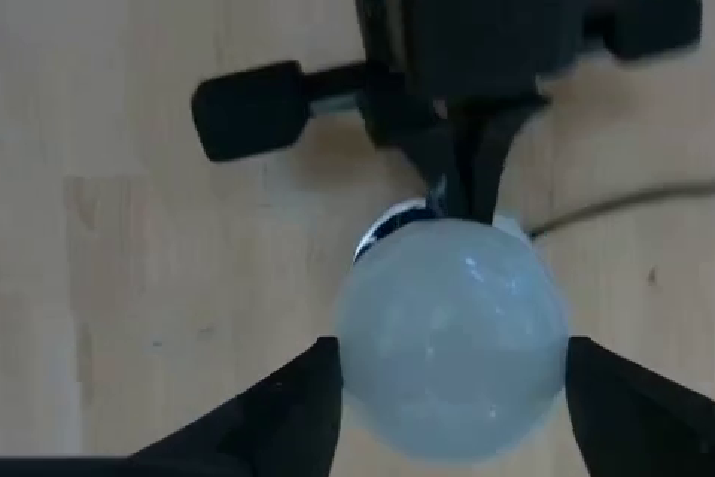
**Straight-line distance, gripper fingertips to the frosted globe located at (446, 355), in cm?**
1 cm

